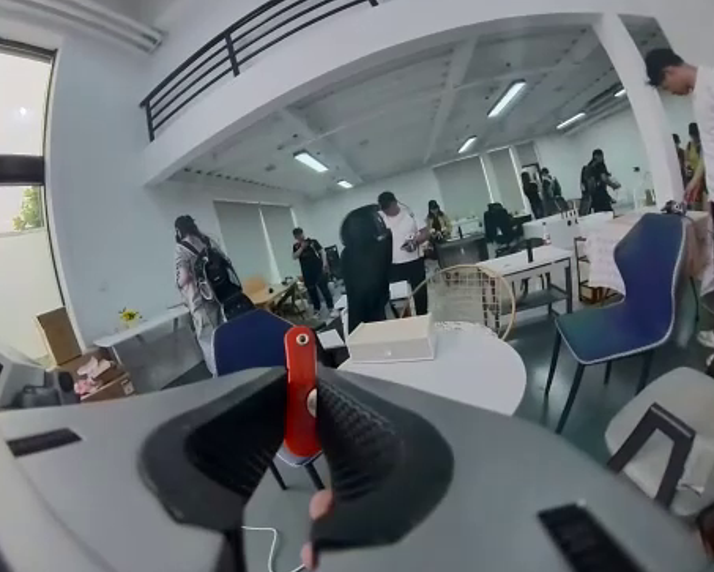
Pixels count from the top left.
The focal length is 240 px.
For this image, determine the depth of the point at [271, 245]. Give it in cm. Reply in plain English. The depth is 506cm.
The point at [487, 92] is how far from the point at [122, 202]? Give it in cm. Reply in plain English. ~537cm
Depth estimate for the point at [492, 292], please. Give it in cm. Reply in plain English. 186cm from the camera.
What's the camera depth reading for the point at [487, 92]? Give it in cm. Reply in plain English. Approximately 289cm.
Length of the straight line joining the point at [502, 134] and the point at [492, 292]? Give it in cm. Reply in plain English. I'd say 499cm.
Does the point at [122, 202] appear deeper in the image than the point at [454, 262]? No.
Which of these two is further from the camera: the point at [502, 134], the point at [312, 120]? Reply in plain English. That would be the point at [502, 134].
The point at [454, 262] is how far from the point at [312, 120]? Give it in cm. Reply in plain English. roughly 323cm
